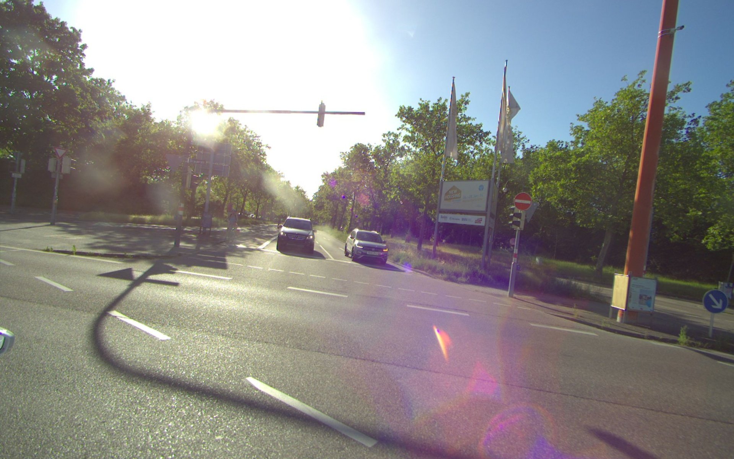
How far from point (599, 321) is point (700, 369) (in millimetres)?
3627

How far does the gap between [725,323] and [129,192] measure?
4531 centimetres

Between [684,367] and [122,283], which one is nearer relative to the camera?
[684,367]

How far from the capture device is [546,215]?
3888 centimetres

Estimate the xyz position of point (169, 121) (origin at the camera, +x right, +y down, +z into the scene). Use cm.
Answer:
(-1861, -1064, 3525)

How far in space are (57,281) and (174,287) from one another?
1.87m

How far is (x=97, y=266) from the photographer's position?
8647 mm

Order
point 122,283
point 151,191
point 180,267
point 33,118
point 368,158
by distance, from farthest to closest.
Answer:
point 151,191
point 368,158
point 33,118
point 180,267
point 122,283

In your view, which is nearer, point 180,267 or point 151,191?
point 180,267

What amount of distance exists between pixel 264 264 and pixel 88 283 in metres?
6.38

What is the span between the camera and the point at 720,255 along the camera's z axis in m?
33.5

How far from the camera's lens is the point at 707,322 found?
1308 centimetres

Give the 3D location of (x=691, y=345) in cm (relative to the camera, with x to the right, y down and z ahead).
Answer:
(742, 233, 867)

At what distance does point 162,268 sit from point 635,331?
1190 centimetres

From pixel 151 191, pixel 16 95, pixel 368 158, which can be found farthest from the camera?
pixel 151 191

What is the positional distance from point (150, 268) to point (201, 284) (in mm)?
2085

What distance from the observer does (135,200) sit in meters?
38.1

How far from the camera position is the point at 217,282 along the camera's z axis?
860 centimetres

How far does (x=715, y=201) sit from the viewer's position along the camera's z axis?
27750 mm

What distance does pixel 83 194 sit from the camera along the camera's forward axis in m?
31.1

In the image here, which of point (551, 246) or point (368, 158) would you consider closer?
point (368, 158)

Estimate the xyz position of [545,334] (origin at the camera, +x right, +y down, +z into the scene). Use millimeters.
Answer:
(3578, 1847, 7627)

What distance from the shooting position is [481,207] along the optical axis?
1849cm
